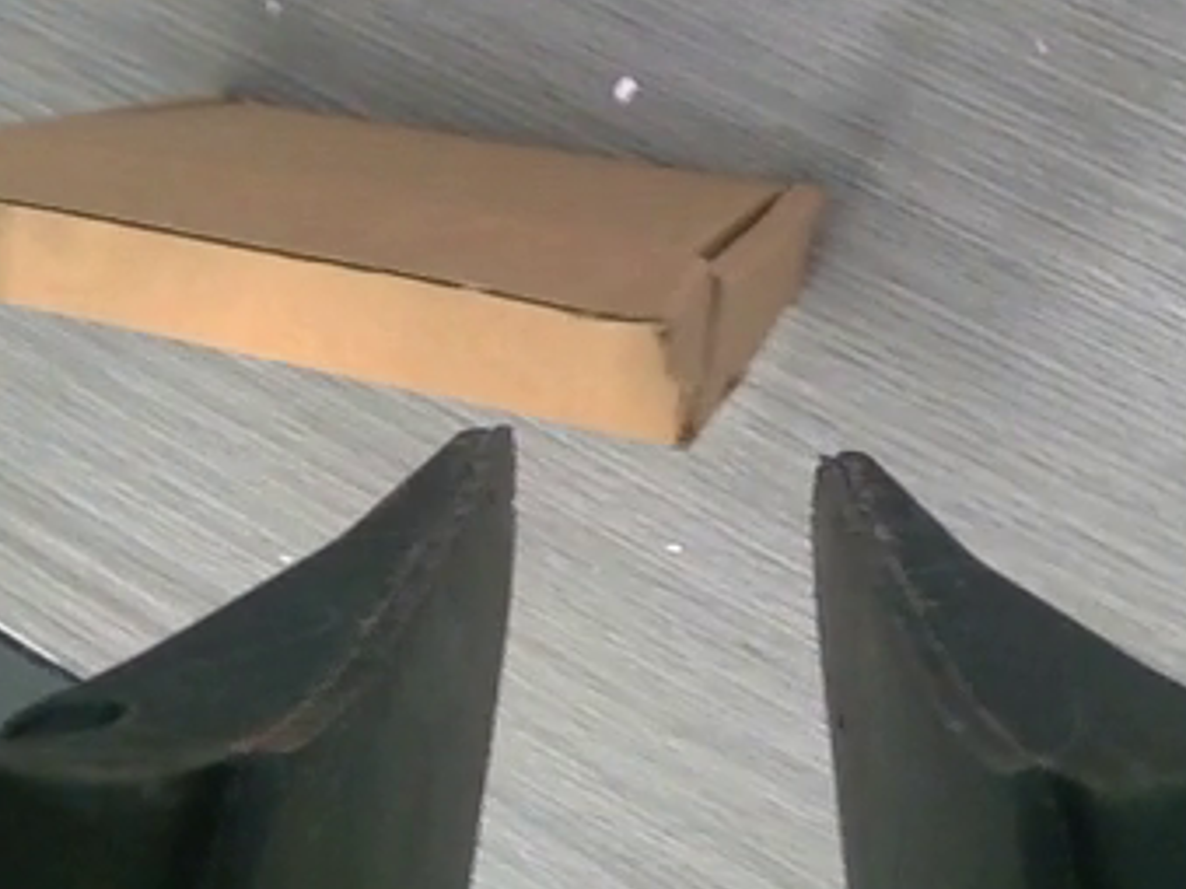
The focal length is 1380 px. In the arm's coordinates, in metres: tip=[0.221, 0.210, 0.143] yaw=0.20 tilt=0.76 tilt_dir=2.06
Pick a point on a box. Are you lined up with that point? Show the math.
Box: at (582, 288)
Going straight down, the gripper lands at: (835, 297)
Error right in the picture ≈ -0.022 m
Error up in the picture ≈ 0.014 m
Picture right, in the arm's axes = (cos(yaw), sin(yaw)) = (cos(0.20), sin(0.20)) = (0.980, 0.199)
Picture up, in the arm's axes = (-sin(yaw), cos(yaw)) = (-0.199, 0.980)
Move = error right × picture right + error up × picture up = -0.022 × (0.980, 0.199) + 0.014 × (-0.199, 0.980) = (-0.024, 0.009) m
New position = tip + move = (0.221, 0.210) + (-0.024, 0.009) = (0.197, 0.219) m
Distance to move = √((-0.024)² + 0.009²) = 0.026 m
Lined up (within 0.02 m)? 0.026 ≥ 0.02, so no
